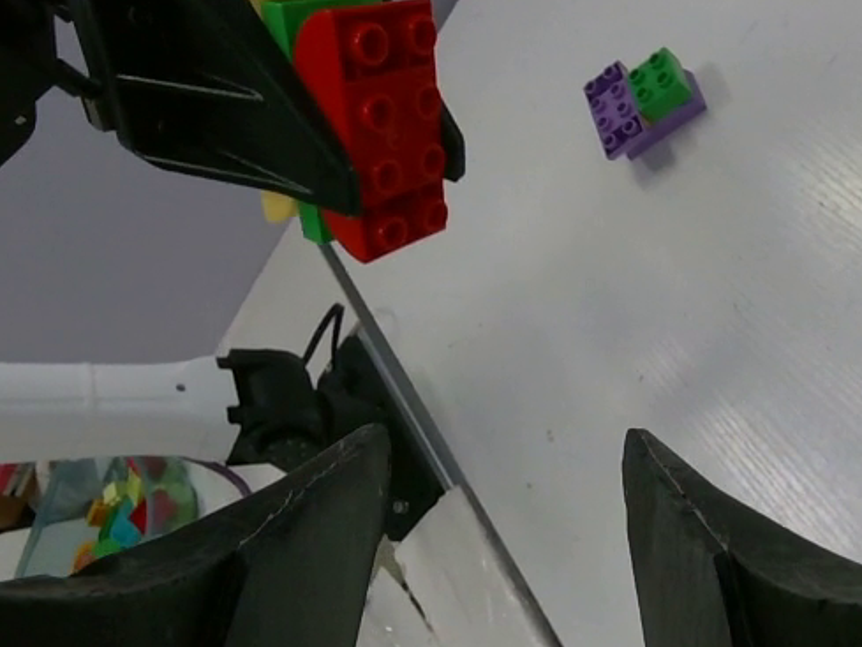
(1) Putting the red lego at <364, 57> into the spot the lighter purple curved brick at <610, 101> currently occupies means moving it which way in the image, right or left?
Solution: Right.
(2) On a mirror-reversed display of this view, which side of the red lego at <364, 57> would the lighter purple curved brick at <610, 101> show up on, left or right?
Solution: Left.
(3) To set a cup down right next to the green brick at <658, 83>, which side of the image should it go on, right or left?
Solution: Right.
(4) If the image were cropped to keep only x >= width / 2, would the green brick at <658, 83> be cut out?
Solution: No.
